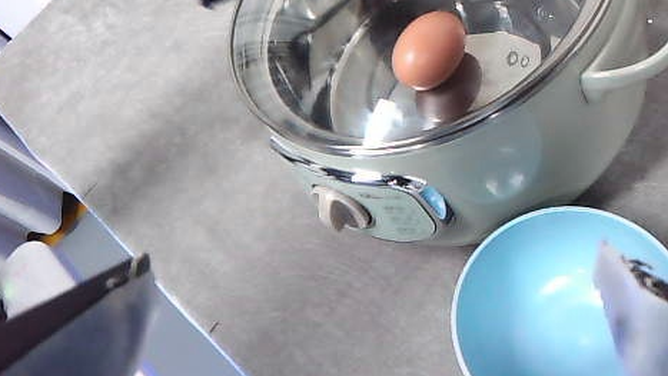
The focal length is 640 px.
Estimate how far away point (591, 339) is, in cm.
36.0
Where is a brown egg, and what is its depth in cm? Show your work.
Location: (426, 55)
Endpoints: (428, 13), (428, 89)
Apparent size = 89 − 13 = 76 px
Actual size ≈ 5.0 cm
Depth = focal length × actual size / apparent size = 640 × 5.0 / 76 = 42.1 cm
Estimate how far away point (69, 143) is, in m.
0.661
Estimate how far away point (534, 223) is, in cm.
36.4
